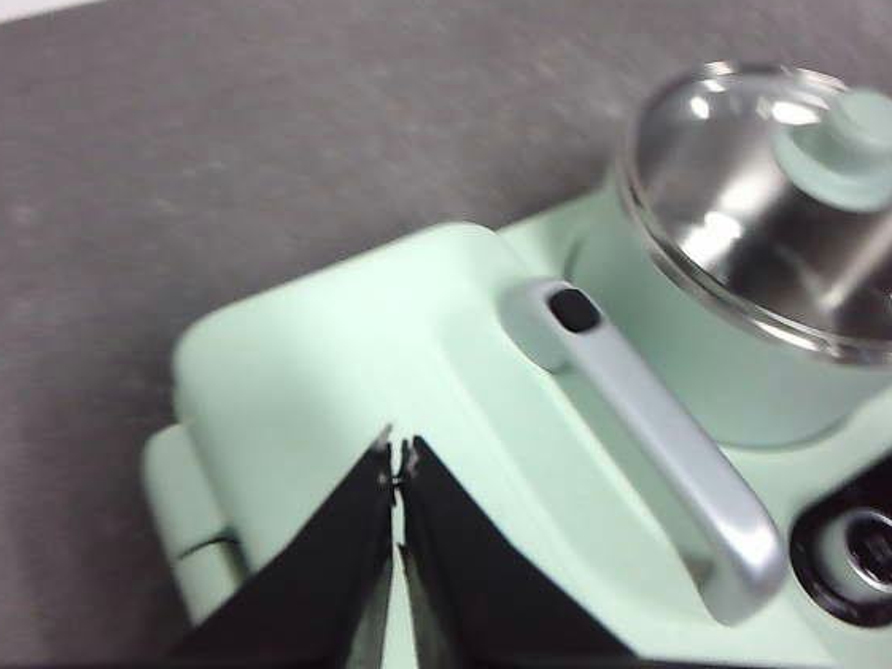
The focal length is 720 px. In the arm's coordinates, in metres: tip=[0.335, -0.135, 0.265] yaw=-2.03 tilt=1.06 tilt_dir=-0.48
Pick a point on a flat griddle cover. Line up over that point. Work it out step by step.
Flat griddle cover: at (341, 367)
Going straight down, the gripper lands: below the image
Error right in the image ≈ -0.021 m
Error up in the image ≈ 0.111 m
Image right, in the arm's axes = (cos(yaw), sin(yaw)) = (cos(-2.03), sin(-2.03)) = (-0.443, -0.896)
Image up, in the arm's axes = (-sin(yaw), cos(yaw)) = (0.896, -0.443)
Move = error right × image right + error up × image up = -0.021 × (-0.443, -0.896) + 0.111 × (0.896, -0.443) = (0.109, -0.030) m
New position = tip + move = (0.335, -0.135) + (0.109, -0.030) = (0.444, -0.165) m
Distance to move = √(0.109² + (-0.030)²) = 0.113 m
Lined up before moving (within 0.02 m)? 0.113 ≥ 0.02, so no
